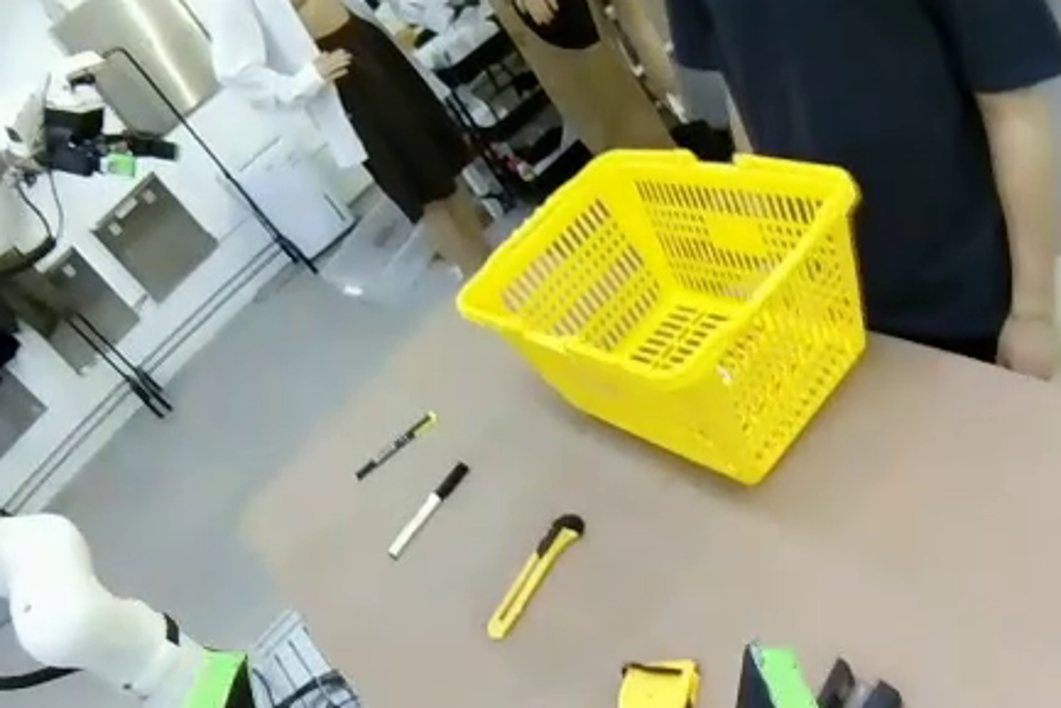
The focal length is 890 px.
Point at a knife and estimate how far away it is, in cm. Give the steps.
Location: (535, 576)
Edges: (488, 633), (578, 514)
Size in pixels = sqrt((578 - 488)**2 + (633 - 514)**2) = 149 px
Physical size ~ 14.5 cm
Depth = focal length * physical size / size in pixels = 890 * 14.5 / 149 = 86.6 cm
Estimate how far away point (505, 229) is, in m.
3.315
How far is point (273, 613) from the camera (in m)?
2.563
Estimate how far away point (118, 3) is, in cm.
388.1
